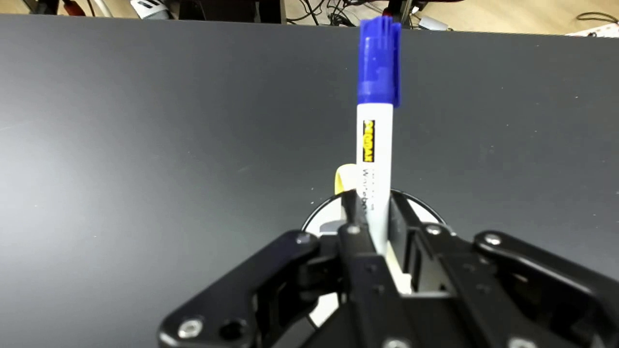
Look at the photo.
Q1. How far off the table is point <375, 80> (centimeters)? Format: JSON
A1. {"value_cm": 16.6}

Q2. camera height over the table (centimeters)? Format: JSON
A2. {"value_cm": 28.3}

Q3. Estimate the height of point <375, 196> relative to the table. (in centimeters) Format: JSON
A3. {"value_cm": 13.8}

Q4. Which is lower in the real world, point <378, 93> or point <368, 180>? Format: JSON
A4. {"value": "point <368, 180>"}

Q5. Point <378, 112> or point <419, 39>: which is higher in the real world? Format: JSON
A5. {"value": "point <378, 112>"}

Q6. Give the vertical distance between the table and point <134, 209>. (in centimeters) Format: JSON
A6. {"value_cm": 0.0}

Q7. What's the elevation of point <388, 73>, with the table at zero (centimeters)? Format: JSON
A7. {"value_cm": 16.7}

